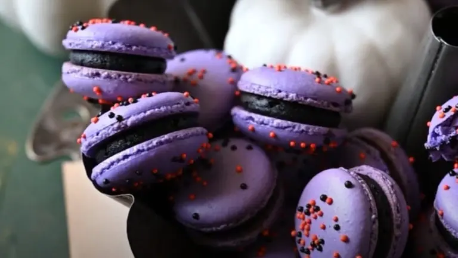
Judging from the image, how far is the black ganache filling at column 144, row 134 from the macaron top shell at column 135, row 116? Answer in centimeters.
0.7cm
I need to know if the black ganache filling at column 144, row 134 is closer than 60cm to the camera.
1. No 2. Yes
2. Yes
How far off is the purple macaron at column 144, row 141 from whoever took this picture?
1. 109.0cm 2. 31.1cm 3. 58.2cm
2. 31.1cm
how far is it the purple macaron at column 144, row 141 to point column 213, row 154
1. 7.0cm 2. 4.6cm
2. 4.6cm
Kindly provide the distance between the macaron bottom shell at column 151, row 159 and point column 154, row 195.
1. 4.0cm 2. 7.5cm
1. 4.0cm
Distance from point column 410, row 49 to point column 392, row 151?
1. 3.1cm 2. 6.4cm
2. 6.4cm
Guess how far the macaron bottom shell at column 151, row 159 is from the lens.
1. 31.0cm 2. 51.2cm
1. 31.0cm
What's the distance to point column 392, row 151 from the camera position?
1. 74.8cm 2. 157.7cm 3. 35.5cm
3. 35.5cm
